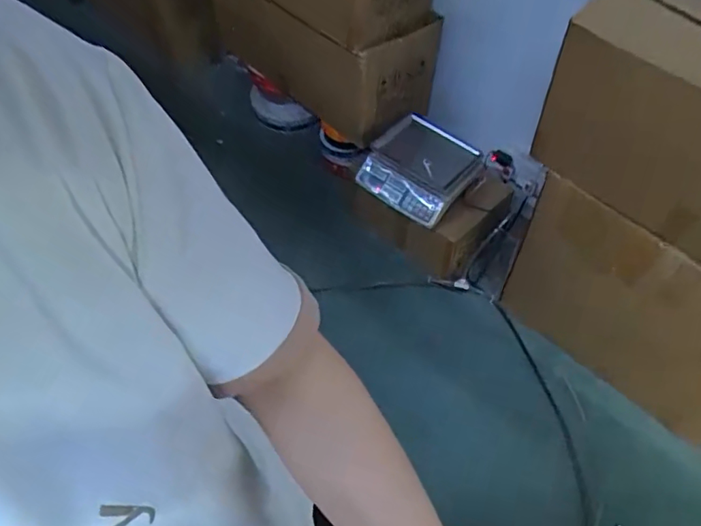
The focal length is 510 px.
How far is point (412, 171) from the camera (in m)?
1.417
